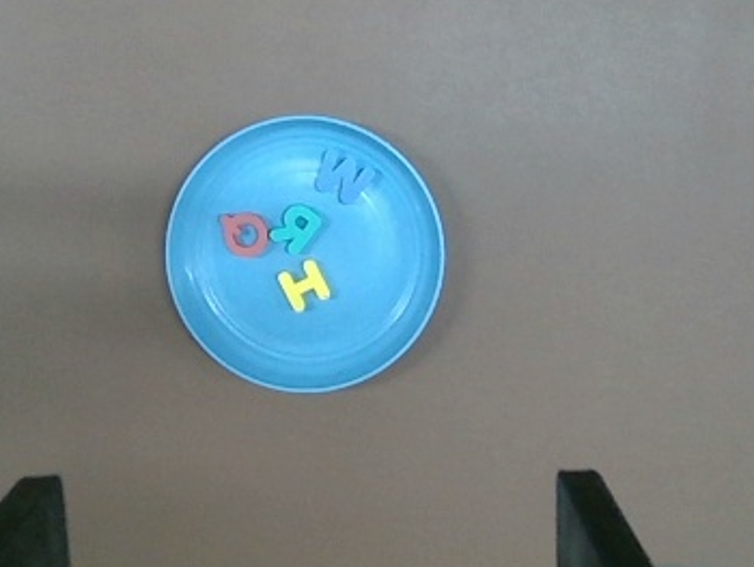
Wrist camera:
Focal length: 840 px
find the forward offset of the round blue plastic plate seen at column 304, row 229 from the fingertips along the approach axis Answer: about 44.1cm
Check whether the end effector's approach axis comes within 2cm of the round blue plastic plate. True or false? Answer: false
